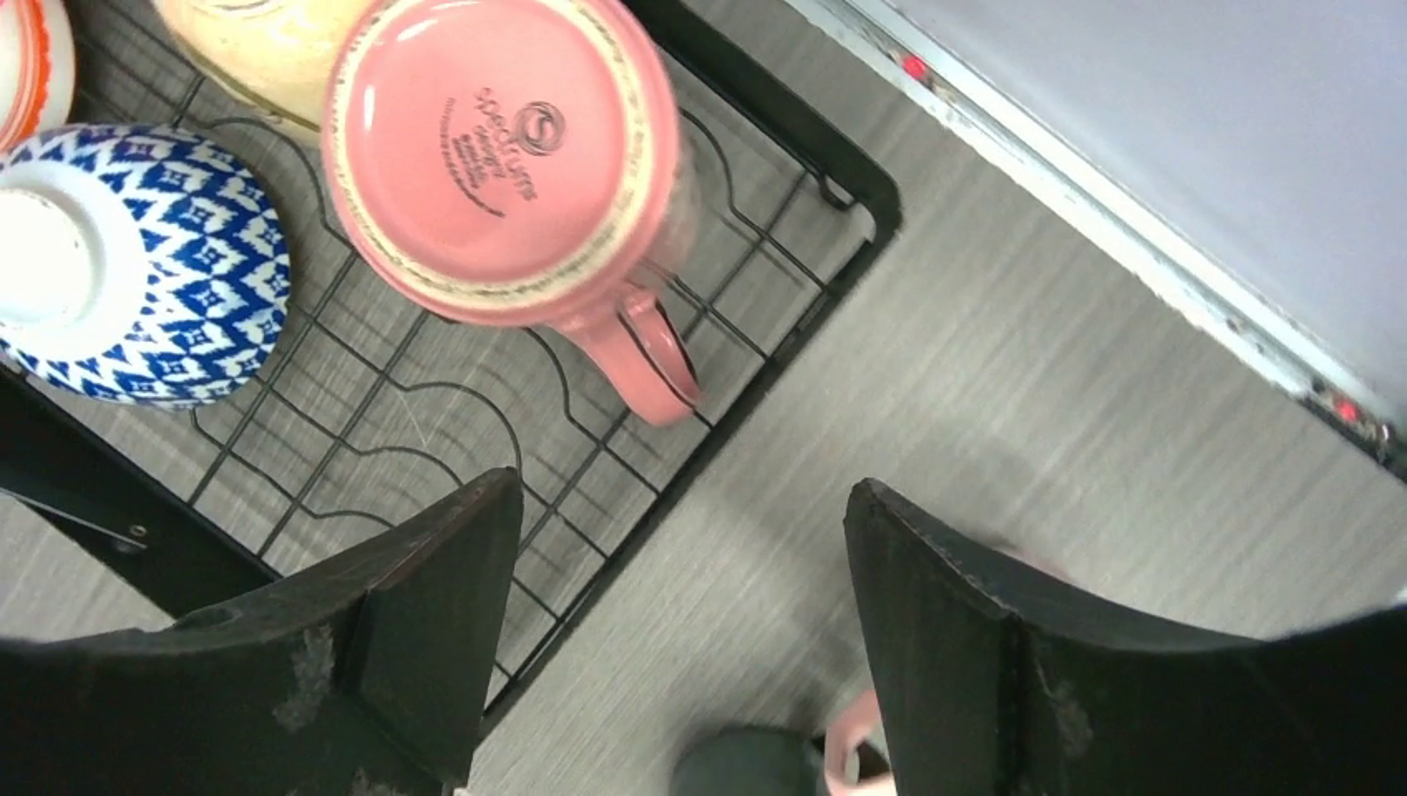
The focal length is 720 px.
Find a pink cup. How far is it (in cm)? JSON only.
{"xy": [505, 150], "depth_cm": 16.1}
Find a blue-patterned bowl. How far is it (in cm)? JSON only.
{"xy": [143, 249], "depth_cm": 24.2}
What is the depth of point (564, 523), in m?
0.31
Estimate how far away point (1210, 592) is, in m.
0.31
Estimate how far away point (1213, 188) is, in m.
0.28
